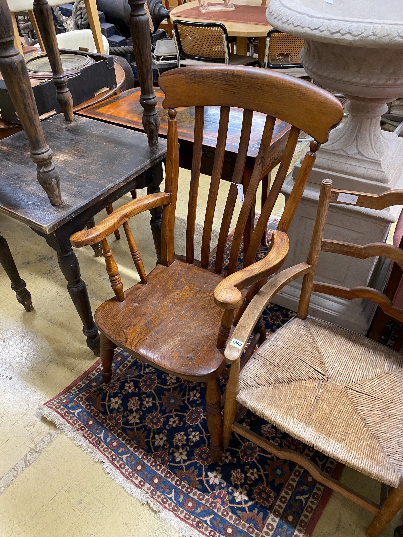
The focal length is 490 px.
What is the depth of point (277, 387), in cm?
137.4
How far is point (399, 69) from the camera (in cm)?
138.1
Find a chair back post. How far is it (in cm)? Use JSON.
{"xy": [170, 190], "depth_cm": 161.5}
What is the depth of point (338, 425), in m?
1.284
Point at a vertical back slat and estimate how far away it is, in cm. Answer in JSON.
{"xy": [234, 188], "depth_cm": 153.2}
